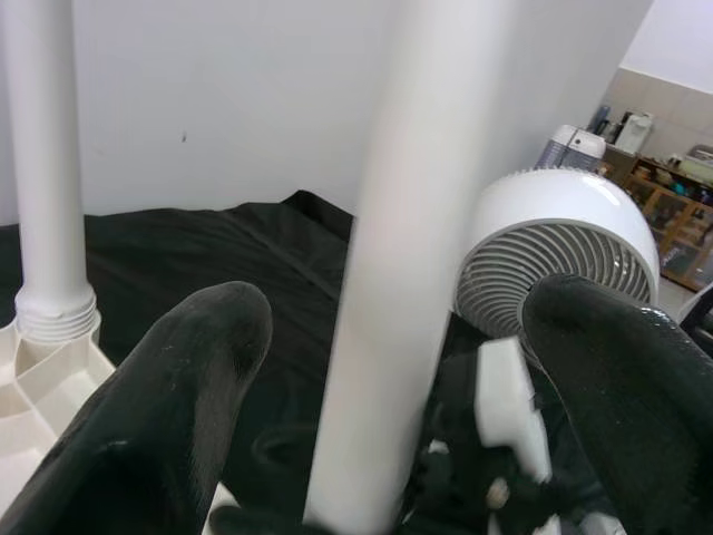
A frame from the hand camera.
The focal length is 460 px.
what is distance of point (245, 352) to the camera
No need to be exact. Answer in a sentence. -> It's 87 millimetres away.
camera to point (216, 85) distance pls
No need to be exact. Tell me briefly. -> Around 541 millimetres.
Between point (614, 383) and point (74, 226), which is further from where the shot was taken? Answer in a sentence. -> Point (74, 226) is further.
From the camera, how far is point (448, 225)? No need to be exact. Answer in a sentence. -> I'd say 137 millimetres.
